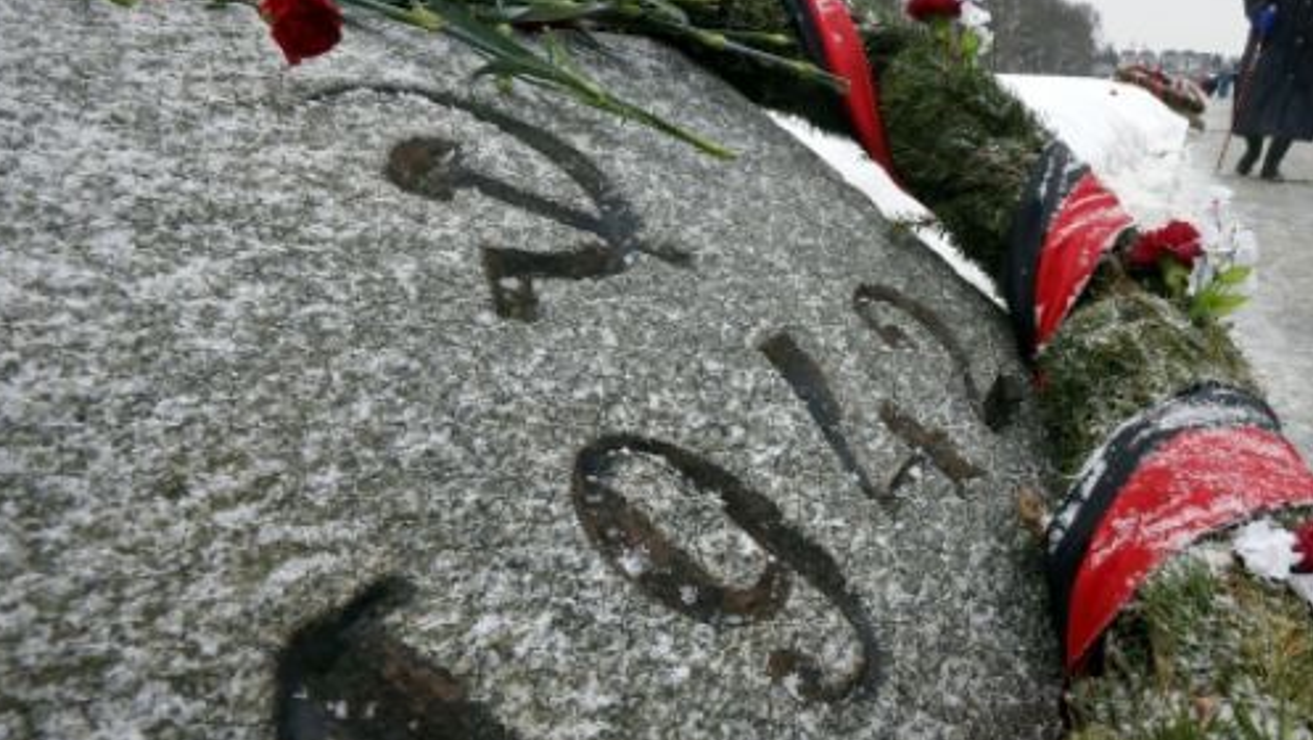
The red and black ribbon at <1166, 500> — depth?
Around 57.4 cm
